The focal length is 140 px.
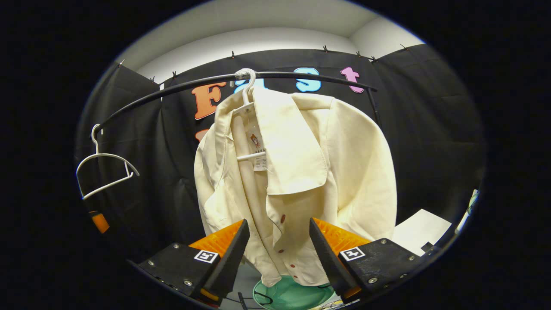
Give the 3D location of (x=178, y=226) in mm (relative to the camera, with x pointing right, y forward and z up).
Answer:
(-711, 684, -563)

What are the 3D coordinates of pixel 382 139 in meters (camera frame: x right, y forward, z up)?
(0.140, 0.140, 0.028)

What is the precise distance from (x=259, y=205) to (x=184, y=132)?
1.03 m

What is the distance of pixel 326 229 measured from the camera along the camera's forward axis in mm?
107

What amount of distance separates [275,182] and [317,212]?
0.10 m

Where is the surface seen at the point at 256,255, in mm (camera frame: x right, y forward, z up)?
(-45, 234, -247)

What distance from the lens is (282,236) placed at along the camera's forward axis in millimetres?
192

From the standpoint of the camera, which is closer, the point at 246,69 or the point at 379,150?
the point at 379,150

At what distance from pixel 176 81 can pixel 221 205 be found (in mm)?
1331

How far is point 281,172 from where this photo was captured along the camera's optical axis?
0.15 m

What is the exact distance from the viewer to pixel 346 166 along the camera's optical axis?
17.3 cm

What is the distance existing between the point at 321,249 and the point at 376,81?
1.49 m

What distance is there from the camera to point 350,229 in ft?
0.50

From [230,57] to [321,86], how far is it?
808mm

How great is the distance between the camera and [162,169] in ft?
2.41

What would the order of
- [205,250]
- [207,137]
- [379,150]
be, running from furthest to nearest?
1. [207,137]
2. [379,150]
3. [205,250]

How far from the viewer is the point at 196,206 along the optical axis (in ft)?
3.00

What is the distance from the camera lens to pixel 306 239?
210 millimetres

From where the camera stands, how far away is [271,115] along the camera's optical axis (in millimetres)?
170

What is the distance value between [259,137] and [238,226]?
17.3 centimetres

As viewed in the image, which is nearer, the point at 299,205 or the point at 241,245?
the point at 241,245

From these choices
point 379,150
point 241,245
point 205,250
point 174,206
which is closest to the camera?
point 205,250

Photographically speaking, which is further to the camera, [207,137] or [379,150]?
[207,137]
